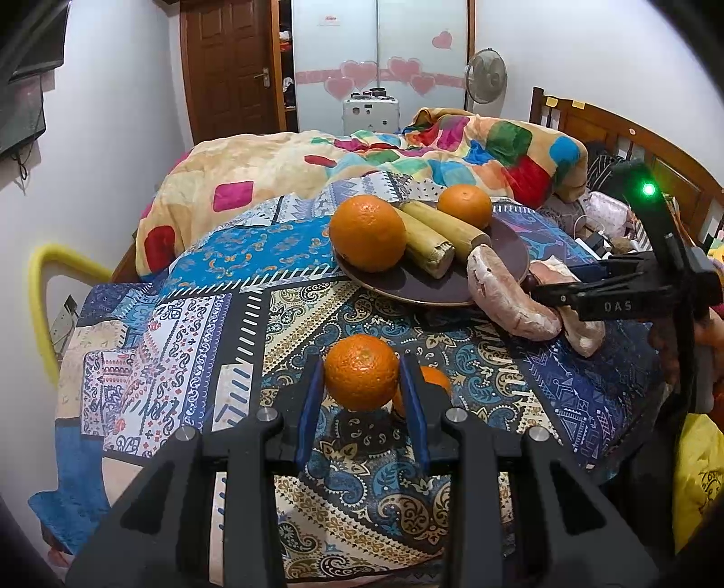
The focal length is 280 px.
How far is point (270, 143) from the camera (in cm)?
78.0
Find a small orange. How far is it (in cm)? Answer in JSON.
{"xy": [360, 364], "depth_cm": 11.4}
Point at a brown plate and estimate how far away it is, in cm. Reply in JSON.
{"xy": [406, 282], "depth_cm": 23.2}
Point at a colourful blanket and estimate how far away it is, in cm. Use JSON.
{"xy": [521, 162], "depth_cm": 61.3}
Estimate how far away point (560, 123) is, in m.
1.062
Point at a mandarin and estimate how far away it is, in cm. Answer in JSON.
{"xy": [466, 203], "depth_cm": 26.6}
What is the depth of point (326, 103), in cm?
168.3
